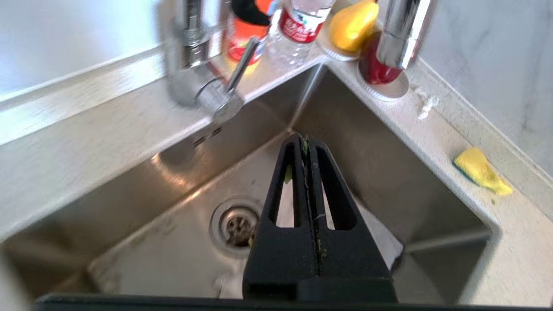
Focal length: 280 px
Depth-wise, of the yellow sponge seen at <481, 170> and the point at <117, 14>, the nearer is the point at <117, 14>.
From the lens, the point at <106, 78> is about 0.313 m away.
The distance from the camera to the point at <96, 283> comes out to 0.477 m.
